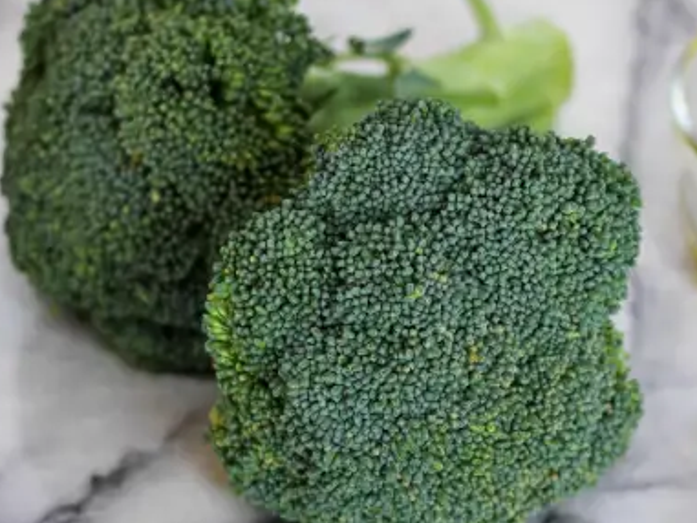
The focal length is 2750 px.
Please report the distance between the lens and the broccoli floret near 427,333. It's roughly 629mm from the lens.
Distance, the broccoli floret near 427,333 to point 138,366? My estimate is 115mm.
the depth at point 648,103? The depth is 810mm.
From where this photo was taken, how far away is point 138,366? I'd say 711mm.
